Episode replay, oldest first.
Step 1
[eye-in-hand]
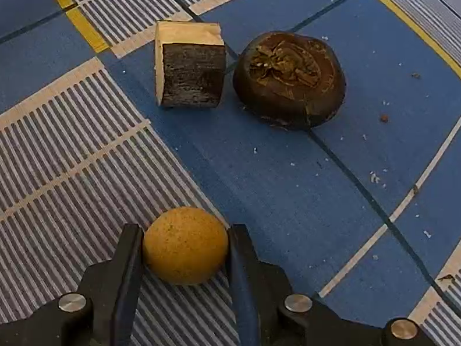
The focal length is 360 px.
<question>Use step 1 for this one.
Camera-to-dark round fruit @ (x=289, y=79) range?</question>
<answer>The dark round fruit @ (x=289, y=79) sits about 12.8 centimeters away.</answer>
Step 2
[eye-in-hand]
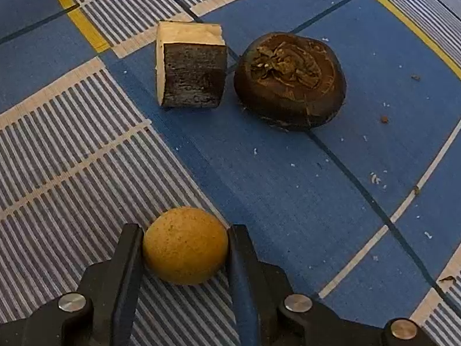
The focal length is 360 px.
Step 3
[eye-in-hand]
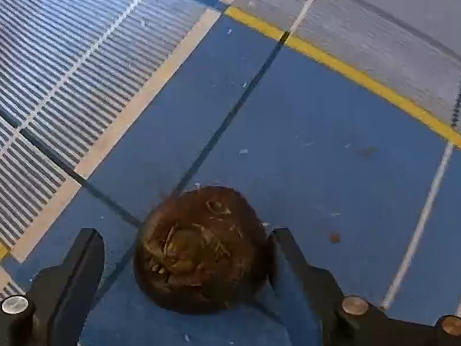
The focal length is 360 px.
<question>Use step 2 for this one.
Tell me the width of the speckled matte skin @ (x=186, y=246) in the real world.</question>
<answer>Just about 2.6 centimeters.</answer>
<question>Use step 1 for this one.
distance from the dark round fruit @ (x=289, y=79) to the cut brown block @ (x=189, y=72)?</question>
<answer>approx 3.8 centimeters</answer>
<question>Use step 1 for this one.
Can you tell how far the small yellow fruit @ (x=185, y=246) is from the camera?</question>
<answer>Around 10.3 centimeters.</answer>
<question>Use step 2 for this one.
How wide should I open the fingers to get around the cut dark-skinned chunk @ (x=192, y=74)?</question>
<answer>2.5 centimeters wide.</answer>
